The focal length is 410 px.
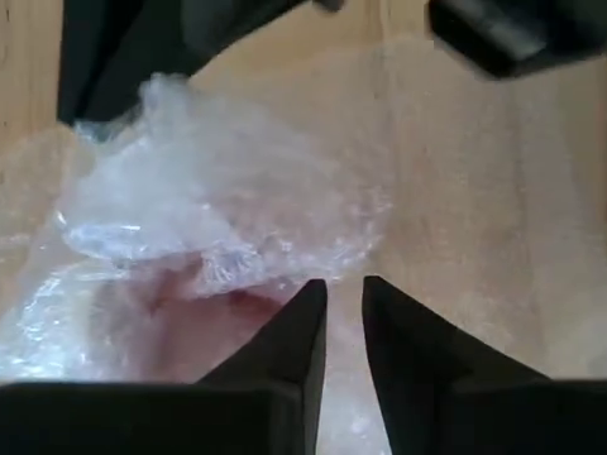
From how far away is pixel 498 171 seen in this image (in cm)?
31.1

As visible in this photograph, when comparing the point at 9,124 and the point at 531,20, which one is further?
the point at 9,124

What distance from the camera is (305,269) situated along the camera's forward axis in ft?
0.891

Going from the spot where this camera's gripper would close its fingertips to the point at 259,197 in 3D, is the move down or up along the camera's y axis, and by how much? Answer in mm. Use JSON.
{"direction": "up", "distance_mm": 38}

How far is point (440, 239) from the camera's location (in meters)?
0.296

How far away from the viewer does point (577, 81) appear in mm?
334

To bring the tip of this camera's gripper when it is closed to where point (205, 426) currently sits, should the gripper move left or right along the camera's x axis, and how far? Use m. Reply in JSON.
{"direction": "left", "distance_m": 0.021}

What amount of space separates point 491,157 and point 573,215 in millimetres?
86

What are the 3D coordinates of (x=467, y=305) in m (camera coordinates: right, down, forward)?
(0.120, 0.057, 0.296)

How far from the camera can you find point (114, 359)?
9.59 inches

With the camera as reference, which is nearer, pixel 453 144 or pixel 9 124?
pixel 9 124

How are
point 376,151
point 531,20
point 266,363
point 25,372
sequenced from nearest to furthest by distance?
point 266,363 → point 531,20 → point 25,372 → point 376,151

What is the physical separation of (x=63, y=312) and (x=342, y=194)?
0.612 ft

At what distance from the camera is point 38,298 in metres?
0.239

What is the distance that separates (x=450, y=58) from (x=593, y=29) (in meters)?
0.255

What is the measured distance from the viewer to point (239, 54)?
27.6cm

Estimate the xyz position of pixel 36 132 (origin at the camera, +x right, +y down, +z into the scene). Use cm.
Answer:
(-16.0, -5.7, 24.7)

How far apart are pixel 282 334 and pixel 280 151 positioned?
21.6 cm

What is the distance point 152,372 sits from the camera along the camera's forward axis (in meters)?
0.248

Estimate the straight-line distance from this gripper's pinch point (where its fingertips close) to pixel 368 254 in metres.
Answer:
0.177

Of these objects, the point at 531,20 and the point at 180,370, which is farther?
the point at 180,370

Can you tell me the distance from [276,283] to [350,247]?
0.057 m

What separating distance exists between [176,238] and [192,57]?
0.162 m

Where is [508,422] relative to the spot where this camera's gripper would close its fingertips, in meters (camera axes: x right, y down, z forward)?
(0.010, 0.003, -0.064)

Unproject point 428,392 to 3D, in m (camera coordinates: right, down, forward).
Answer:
(0.020, 0.027, 0.066)

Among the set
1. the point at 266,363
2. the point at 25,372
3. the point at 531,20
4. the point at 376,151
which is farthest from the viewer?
the point at 376,151

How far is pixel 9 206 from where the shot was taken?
0.790 feet
